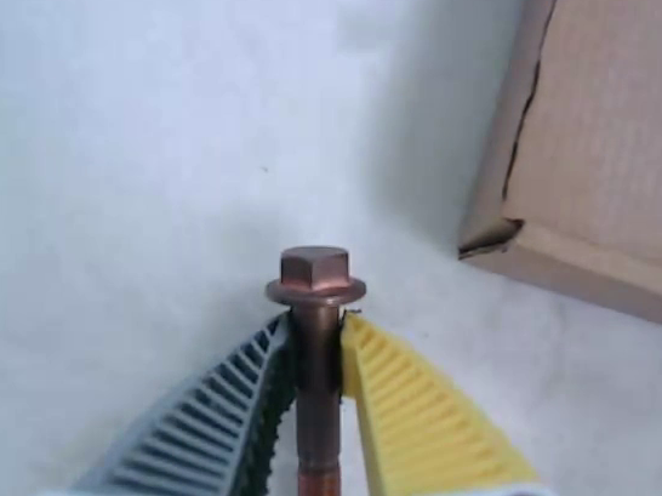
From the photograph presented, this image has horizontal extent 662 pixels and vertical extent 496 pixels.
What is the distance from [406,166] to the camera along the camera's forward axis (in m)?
0.168

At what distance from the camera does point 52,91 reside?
0.564ft

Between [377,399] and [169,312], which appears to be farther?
[169,312]

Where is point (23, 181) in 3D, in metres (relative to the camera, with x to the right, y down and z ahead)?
(-0.092, -0.020, 0.165)

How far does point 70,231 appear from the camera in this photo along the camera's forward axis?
6.39 inches

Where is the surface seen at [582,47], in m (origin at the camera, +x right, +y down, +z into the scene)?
(0.080, -0.064, 0.173)

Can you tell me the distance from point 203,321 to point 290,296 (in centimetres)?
4.7

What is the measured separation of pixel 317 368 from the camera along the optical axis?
122mm

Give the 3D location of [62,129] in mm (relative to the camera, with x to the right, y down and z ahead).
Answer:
(-83, -37, 169)

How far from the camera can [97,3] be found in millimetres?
179

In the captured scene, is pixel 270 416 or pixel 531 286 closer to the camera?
pixel 270 416

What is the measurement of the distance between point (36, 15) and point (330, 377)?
0.151 meters

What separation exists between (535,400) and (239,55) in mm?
138

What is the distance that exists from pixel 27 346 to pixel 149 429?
0.081m

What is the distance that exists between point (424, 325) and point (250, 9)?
0.117m

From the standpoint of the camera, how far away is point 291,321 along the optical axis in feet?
0.408

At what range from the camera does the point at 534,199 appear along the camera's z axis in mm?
163

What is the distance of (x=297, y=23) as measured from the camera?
17.9 centimetres

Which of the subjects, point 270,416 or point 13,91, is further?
point 13,91

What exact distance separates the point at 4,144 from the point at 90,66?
0.036 metres

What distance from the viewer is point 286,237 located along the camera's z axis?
163 millimetres
